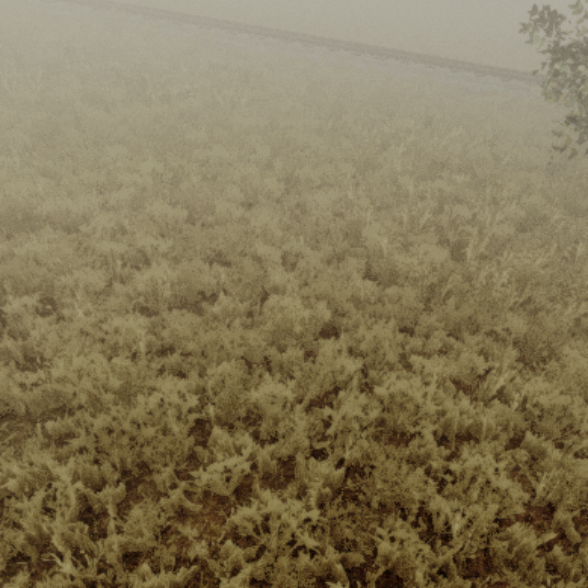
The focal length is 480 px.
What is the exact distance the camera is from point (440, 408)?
15.7 ft

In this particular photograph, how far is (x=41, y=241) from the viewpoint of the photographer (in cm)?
727

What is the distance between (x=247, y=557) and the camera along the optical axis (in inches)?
152

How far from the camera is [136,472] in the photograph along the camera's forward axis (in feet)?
15.1

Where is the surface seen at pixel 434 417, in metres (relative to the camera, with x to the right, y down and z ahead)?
(1.50, 1.32, 4.89)

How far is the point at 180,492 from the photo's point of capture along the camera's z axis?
13.8 ft

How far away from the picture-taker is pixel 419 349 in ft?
21.1

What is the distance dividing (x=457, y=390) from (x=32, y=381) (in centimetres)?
478

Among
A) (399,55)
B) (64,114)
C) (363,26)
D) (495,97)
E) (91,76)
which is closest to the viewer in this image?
(64,114)

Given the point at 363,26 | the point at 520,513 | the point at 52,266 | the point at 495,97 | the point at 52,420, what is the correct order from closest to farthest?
the point at 520,513 → the point at 52,420 → the point at 52,266 → the point at 495,97 → the point at 363,26

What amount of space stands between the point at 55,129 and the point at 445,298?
9120 millimetres

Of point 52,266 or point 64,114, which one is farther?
point 64,114

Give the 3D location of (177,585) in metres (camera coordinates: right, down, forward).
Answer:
(-0.92, 2.31, 3.62)

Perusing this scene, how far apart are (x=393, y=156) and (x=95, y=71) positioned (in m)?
11.6

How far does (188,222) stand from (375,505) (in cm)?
598

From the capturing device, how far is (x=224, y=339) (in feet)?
17.9

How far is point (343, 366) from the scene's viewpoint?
18.9ft

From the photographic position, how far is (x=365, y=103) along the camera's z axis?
50.3 feet

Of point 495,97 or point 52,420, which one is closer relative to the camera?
point 52,420

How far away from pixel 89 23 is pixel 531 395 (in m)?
24.4

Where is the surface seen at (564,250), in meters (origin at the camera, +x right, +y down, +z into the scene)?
(4.64, -0.73, 8.07)

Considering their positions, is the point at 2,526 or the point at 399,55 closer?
the point at 2,526

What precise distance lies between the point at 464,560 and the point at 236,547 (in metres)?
2.00
